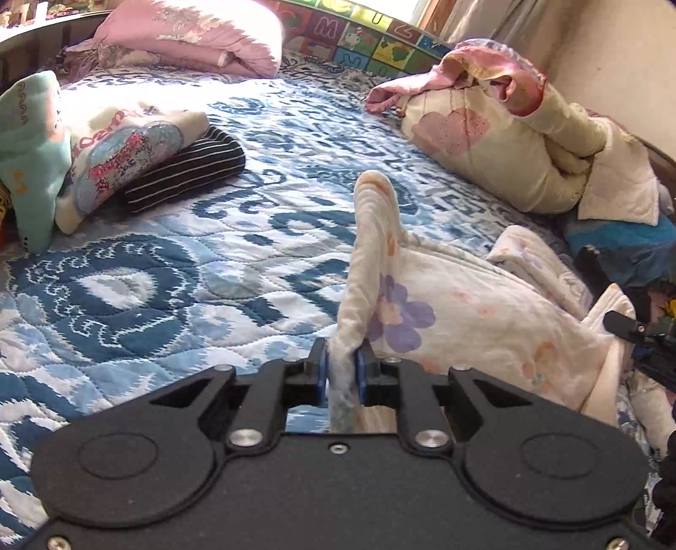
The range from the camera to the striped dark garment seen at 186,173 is 32cm.
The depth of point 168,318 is 22cm.
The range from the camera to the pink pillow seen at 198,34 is 67cm.
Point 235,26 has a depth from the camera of 70cm.
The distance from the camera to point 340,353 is 13cm.
